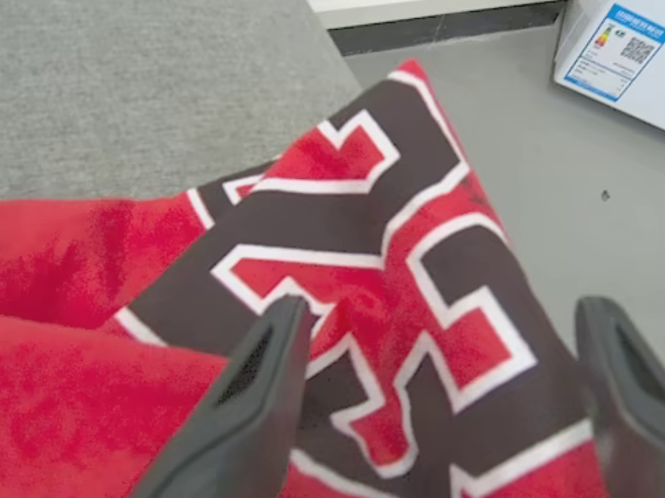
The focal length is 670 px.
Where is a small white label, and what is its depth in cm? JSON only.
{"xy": [627, 40], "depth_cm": 73.7}
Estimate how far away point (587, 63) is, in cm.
77.4
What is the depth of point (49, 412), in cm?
10.4
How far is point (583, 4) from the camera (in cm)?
75.9
